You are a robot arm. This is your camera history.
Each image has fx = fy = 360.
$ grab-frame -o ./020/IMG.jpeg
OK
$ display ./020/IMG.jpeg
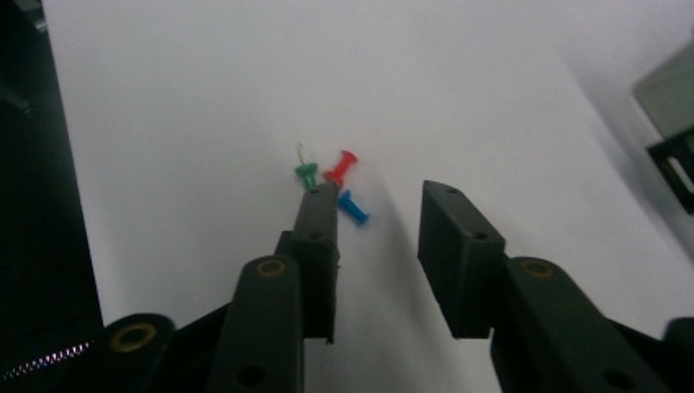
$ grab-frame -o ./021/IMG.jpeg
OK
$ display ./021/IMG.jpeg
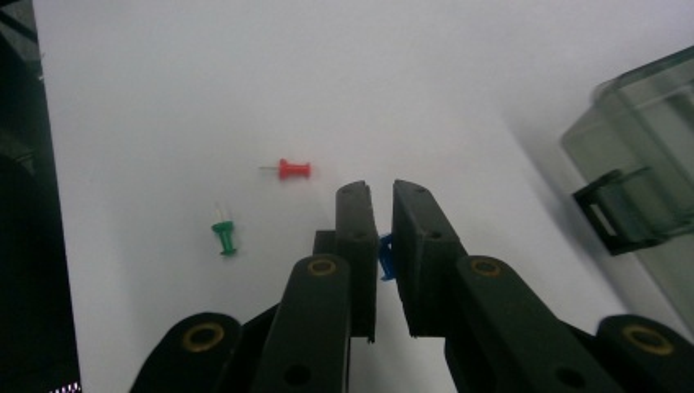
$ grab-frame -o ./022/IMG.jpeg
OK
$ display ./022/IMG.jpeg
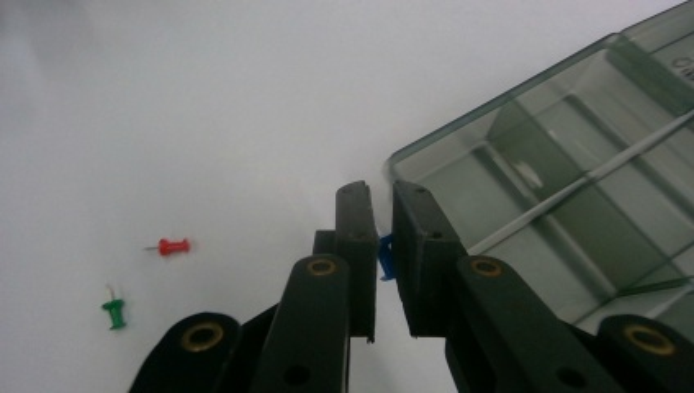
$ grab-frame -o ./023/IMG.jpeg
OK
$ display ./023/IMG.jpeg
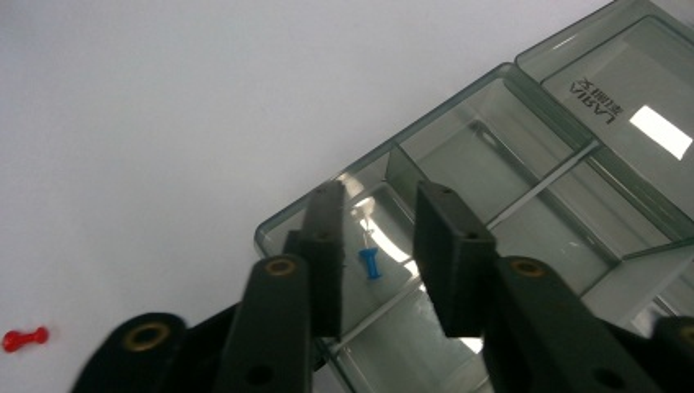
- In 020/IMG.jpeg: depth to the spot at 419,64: 14.6 cm
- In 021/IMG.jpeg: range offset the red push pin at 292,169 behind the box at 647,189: 4.7 cm
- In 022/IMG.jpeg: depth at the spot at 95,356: 16.7 cm
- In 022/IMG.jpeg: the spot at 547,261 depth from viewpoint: 16.8 cm
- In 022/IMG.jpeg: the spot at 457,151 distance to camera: 18.8 cm
